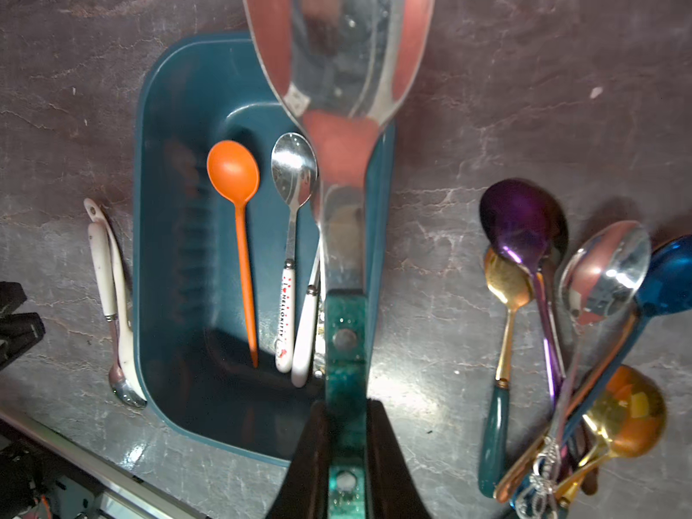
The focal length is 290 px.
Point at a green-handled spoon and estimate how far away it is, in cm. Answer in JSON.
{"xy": [508, 285], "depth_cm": 20.0}
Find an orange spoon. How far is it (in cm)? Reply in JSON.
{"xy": [232, 164], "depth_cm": 22.6}
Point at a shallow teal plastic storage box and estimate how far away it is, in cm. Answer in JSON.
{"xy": [235, 406], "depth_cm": 22.9}
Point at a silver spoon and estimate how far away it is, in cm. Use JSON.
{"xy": [292, 155], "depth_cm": 21.8}
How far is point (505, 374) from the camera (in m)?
0.210
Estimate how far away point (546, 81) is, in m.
0.193
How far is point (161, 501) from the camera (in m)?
0.301
